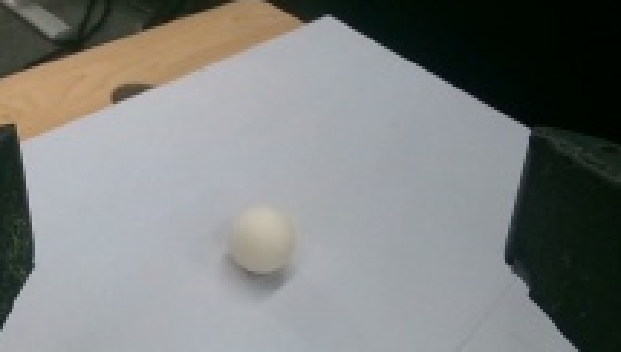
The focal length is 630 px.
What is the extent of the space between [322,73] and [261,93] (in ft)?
0.263

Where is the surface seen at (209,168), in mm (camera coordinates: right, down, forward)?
(-73, -5, 443)

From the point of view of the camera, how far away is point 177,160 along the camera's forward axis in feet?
1.446

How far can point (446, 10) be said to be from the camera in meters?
1.298

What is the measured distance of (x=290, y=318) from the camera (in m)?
0.361

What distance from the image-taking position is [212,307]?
350 mm

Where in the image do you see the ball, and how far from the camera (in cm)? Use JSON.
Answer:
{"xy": [264, 240], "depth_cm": 35.8}

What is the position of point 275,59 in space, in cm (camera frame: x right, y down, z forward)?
(-3.4, -10.8, 59.0)

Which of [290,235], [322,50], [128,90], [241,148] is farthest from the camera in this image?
[322,50]

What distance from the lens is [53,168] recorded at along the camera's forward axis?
400mm

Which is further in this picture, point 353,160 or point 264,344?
point 353,160

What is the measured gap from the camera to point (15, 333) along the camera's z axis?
0.301 metres

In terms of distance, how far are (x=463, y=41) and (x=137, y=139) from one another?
0.958 metres

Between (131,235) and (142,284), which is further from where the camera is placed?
(131,235)

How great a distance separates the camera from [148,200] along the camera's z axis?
402 millimetres

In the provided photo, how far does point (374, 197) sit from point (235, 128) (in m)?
0.119

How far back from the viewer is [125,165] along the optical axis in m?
0.422

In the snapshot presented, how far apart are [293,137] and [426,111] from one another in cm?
15.0
